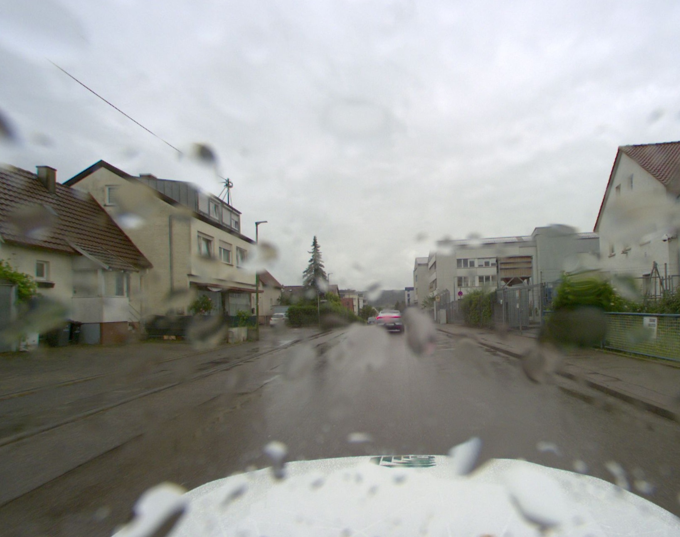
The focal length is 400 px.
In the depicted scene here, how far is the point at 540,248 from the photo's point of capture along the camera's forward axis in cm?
6542

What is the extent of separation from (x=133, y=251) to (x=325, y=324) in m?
27.7

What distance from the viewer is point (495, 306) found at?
21.9m

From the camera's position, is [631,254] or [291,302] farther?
[291,302]

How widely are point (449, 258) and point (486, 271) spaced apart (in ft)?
22.9

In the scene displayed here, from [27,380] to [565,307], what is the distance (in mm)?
14504

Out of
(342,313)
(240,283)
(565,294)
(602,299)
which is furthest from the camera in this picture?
(342,313)

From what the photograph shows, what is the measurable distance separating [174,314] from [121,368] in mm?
11167

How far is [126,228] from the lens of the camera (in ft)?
76.3

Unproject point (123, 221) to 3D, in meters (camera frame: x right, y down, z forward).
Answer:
(-11.10, -2.28, 23.34)

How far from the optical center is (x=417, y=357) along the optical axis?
1205 centimetres

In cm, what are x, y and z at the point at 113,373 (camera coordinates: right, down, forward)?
(-552, 264, 1077)

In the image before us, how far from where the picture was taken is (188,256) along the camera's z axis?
22710 mm

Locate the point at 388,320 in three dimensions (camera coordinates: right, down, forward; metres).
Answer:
(3.34, 3.41, 25.95)

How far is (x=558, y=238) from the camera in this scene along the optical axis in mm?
64513

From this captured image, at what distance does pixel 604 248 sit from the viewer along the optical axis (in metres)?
27.6

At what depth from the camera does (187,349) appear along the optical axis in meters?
16.7

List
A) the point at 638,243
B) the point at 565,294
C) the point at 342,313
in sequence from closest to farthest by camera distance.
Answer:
the point at 565,294 < the point at 638,243 < the point at 342,313

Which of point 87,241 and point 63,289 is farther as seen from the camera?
point 87,241

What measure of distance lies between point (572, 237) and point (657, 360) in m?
65.1

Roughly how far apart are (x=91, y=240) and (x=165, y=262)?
144 inches

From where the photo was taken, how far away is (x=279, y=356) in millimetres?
14257

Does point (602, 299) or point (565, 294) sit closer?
point (602, 299)
